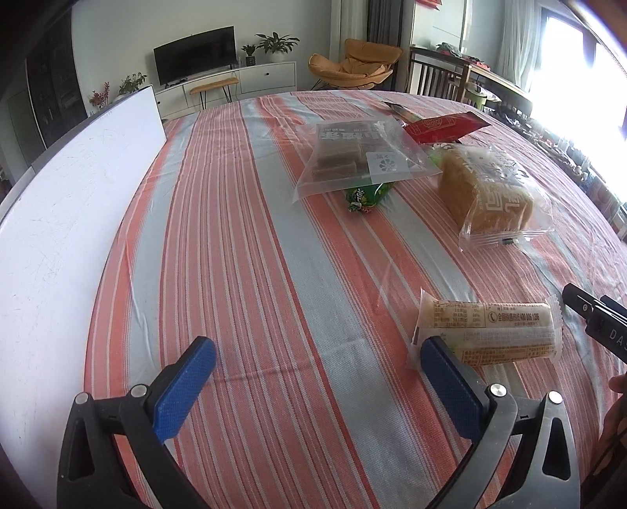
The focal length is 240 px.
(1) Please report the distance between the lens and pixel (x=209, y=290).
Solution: 13.2 centimeters
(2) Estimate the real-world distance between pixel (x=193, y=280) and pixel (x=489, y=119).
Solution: 76.8 centimeters
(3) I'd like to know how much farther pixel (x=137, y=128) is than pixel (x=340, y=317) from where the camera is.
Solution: 6.5 centimeters
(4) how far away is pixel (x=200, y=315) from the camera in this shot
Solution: 12.2 centimeters
